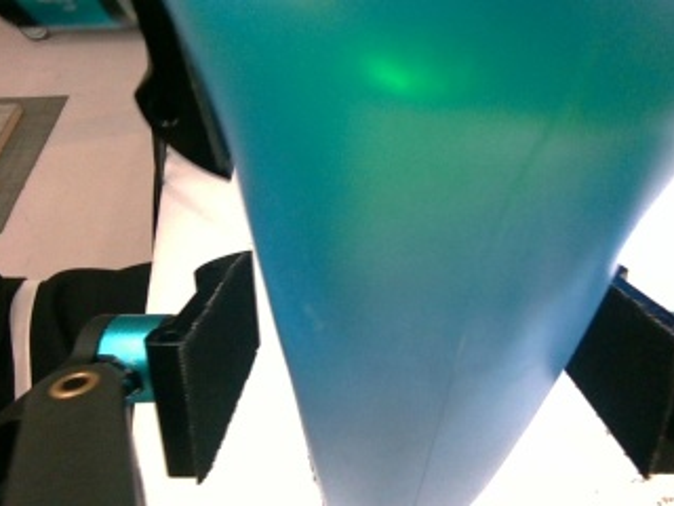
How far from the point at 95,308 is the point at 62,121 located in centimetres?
140.4

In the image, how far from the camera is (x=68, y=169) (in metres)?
1.34

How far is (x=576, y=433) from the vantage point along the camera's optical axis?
0.21 m

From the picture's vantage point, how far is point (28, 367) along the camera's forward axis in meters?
0.32

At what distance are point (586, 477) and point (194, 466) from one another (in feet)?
0.65

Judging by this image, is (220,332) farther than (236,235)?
No

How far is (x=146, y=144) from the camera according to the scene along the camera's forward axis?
1406 mm

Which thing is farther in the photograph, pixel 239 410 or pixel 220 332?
pixel 239 410

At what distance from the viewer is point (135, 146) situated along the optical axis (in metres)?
1.40

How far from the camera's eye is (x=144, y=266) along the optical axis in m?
0.41

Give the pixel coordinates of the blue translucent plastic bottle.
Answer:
[437, 262]

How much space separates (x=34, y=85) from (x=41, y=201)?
2.082 ft

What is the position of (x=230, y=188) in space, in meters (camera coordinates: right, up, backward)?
(-0.074, 0.045, -0.326)

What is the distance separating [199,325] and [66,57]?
2.08 m

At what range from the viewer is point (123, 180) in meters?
1.31

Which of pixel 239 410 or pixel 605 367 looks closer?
pixel 605 367

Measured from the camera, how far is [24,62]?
1.73m

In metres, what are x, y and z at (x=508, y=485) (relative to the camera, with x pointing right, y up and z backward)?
(0.077, -0.105, -0.202)
